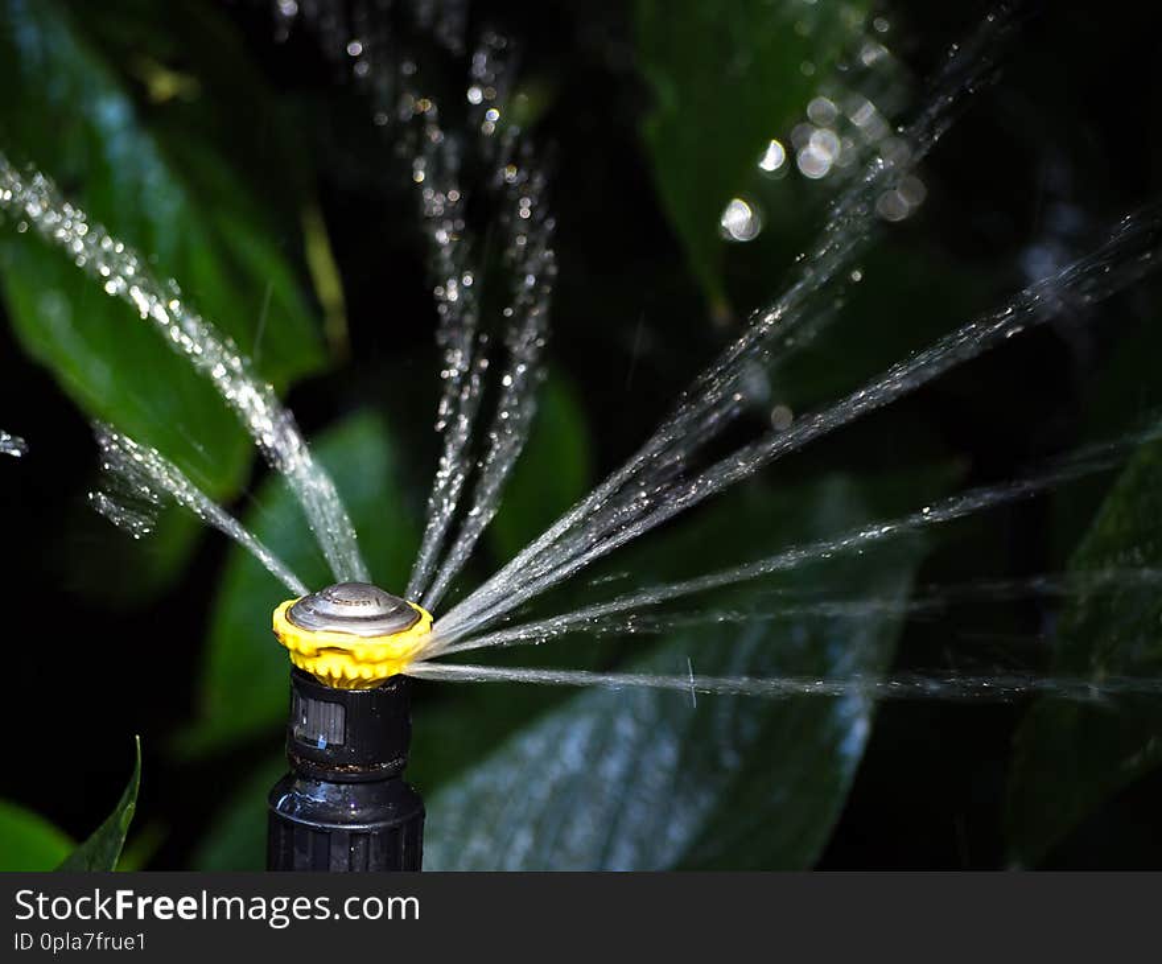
**Question:** how far away is the ribbed yellow ring from the camera in this shot
(A) 25 cm (B) 38 cm
**Answer:** B

**Question:** teleop here, will the grooved black cylinder fit between the pads at 1 cm open?
(A) Yes (B) No
**Answer:** B

